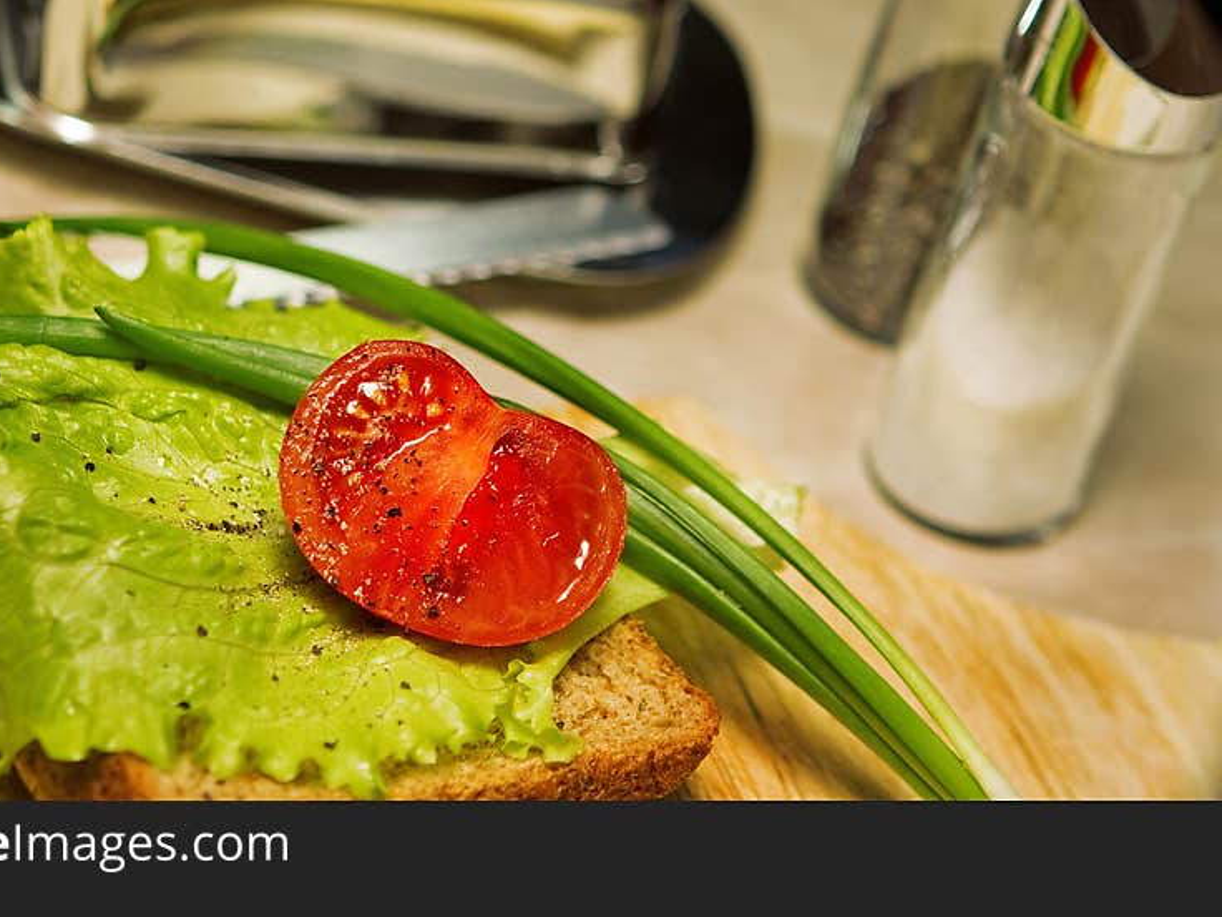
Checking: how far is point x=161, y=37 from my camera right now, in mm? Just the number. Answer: 451
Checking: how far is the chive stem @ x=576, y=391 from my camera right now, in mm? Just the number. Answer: 381
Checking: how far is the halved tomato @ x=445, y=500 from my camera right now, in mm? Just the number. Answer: 354
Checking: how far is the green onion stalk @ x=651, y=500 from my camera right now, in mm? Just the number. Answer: 375
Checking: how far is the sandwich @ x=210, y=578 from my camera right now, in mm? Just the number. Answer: 350
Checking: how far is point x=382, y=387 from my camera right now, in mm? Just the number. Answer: 355
